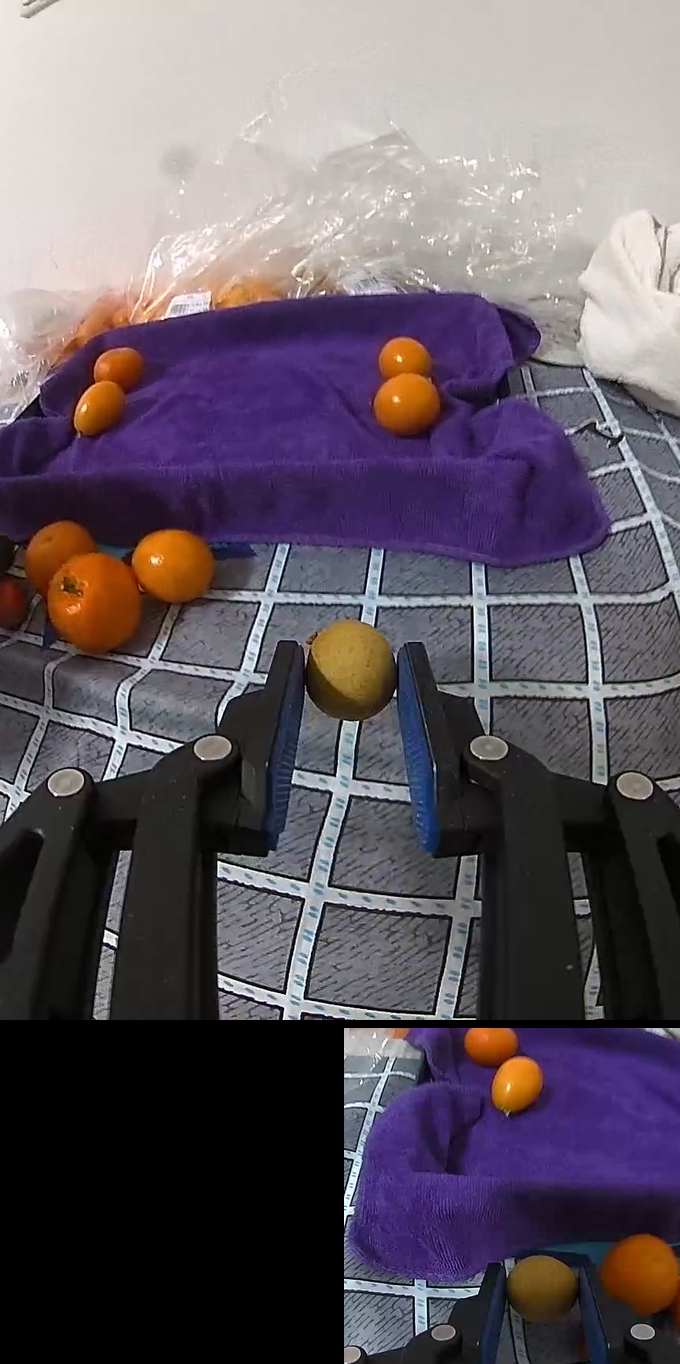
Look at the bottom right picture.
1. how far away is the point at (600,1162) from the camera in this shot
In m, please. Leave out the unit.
0.191
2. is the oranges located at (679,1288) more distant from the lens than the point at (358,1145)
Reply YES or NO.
NO
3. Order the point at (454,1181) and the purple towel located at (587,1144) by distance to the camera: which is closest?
point at (454,1181)
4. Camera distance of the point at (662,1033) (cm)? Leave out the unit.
30.7
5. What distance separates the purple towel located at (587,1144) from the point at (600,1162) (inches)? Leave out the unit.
0.6
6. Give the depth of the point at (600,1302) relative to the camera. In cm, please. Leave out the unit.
8.9
